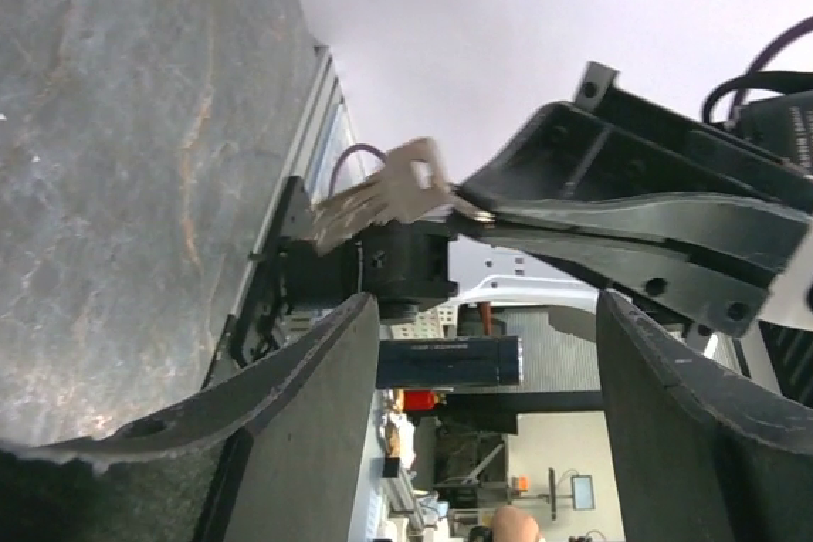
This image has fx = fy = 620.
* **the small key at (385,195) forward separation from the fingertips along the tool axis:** 3.0cm
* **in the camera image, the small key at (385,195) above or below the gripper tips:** above
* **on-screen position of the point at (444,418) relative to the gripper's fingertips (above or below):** below
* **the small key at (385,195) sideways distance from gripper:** left by 2.6cm
